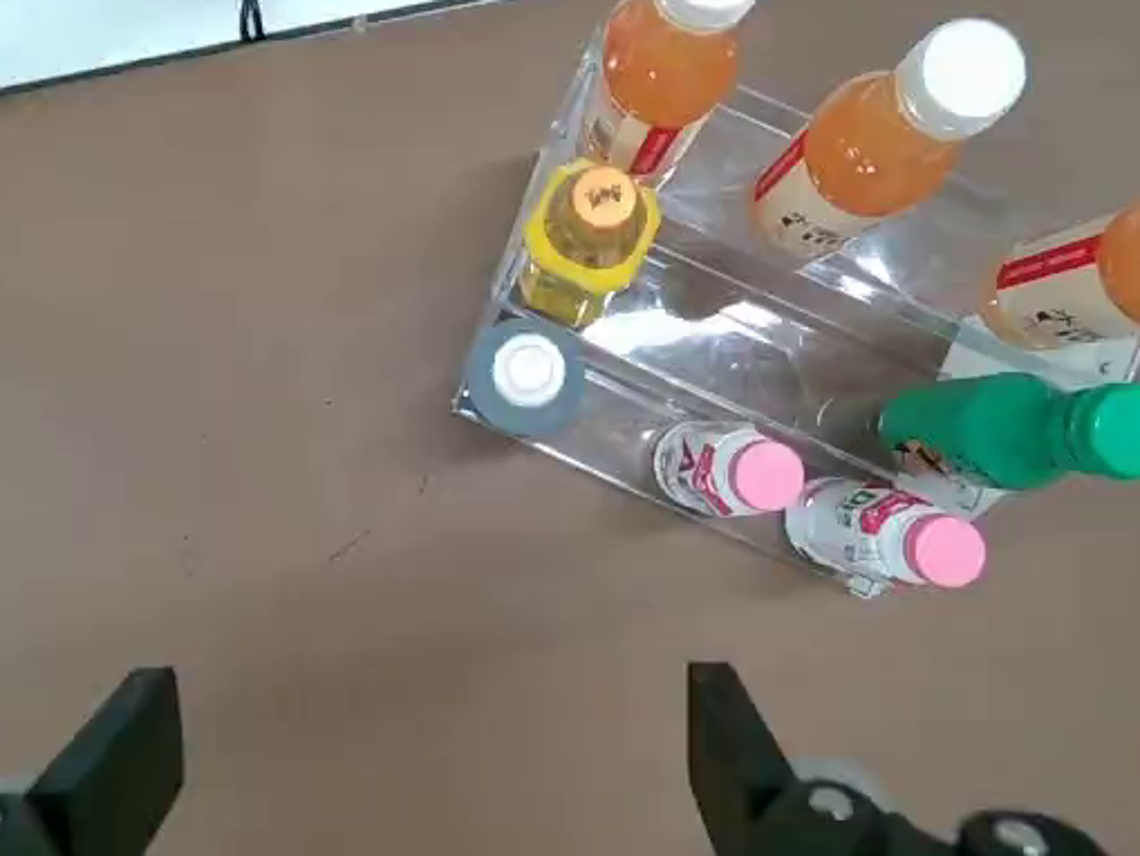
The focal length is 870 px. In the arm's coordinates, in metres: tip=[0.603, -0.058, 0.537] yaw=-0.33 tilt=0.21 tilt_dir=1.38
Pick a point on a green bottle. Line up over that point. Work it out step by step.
Green bottle: pixel (1006, 431)
Going straight down, the gripper lands at: (502, 498)
Offset right in the image: about 0.272 m
Offset up in the image: about 0.046 m
Image right, in the arm's axes = (cos(yaw), sin(yaw)) = (cos(-0.33), sin(-0.33)) = (0.946, -0.324)
Image up, in the arm's axes = (-sin(yaw), cos(yaw)) = (0.324, 0.946)
Move = offset right * image right + offset up * image up = 0.272 * (0.946, -0.324) + 0.046 * (0.324, 0.946) = (0.272, -0.045) m
Goal = tip + move = (0.603, -0.058) + (0.272, -0.045) = (0.875, -0.103) m
Length of the move = sqrt(0.272^2 + (-0.045)^2) = 0.276 m
Already lined up (within 0.02 m)? 0.276 >= 0.02, so no
